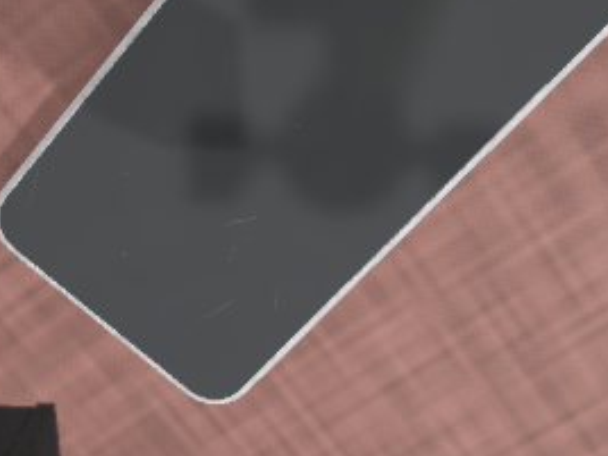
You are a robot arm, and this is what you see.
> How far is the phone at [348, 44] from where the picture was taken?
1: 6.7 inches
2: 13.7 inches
1
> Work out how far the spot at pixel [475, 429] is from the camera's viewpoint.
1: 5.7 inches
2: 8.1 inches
2
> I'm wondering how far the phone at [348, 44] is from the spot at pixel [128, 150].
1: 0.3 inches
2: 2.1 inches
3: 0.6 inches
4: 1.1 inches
2
